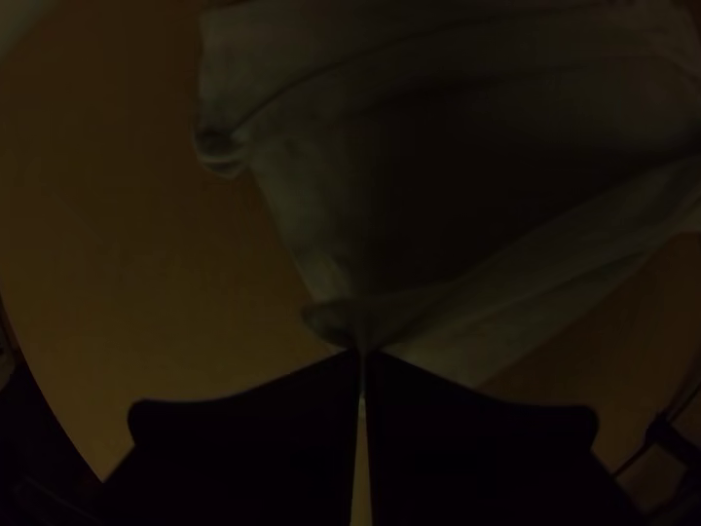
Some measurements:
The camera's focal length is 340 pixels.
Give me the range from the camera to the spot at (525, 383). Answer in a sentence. In this image, the depth of the spot at (525, 383) is roughly 22 cm.
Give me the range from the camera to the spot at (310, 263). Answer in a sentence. In this image, the depth of the spot at (310, 263) is roughly 21 cm.
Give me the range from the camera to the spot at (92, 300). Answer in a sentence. In this image, the depth of the spot at (92, 300) is roughly 20 cm.
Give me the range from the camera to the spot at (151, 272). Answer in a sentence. In this image, the depth of the spot at (151, 272) is roughly 20 cm.
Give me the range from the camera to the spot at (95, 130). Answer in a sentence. In this image, the depth of the spot at (95, 130) is roughly 19 cm.
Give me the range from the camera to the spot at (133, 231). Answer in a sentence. In this image, the depth of the spot at (133, 231) is roughly 20 cm.
